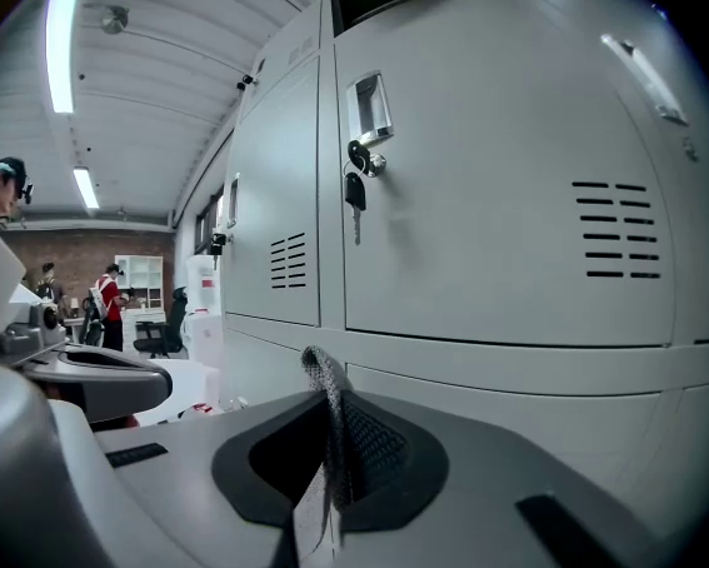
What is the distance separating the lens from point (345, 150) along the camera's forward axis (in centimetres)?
16.7

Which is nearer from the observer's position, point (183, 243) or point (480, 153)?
point (480, 153)

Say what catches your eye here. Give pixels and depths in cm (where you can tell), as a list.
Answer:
- recessed handle (369, 103)
- cloth (338, 420): 9.0 cm

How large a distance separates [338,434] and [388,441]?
43mm

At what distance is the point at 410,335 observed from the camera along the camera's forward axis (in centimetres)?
13.2

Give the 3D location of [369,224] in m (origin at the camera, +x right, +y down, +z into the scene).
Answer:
(0.013, -0.049, 0.153)

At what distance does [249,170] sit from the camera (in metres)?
0.28

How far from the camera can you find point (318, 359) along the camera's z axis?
0.11 meters

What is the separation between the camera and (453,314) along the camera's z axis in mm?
117

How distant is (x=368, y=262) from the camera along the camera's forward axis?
0.15 m

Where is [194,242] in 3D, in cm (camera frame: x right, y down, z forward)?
(-267.9, -74.7, 255.5)

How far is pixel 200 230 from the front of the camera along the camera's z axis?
8.234 feet

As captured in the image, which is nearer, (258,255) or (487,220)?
(487,220)

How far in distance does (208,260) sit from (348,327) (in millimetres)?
1517

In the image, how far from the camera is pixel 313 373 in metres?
0.11

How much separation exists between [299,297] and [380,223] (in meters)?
0.11

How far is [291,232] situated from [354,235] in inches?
3.46

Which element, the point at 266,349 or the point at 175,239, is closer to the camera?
the point at 266,349
